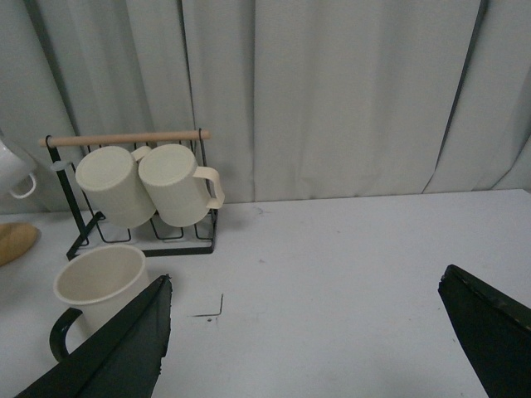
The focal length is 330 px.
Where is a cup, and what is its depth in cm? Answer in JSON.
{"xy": [172, 177], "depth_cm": 42.0}
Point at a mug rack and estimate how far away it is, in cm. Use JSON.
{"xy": [176, 246], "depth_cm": 53.3}
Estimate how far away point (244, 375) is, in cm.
34.8
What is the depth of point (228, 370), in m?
0.354
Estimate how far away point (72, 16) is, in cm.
43.1
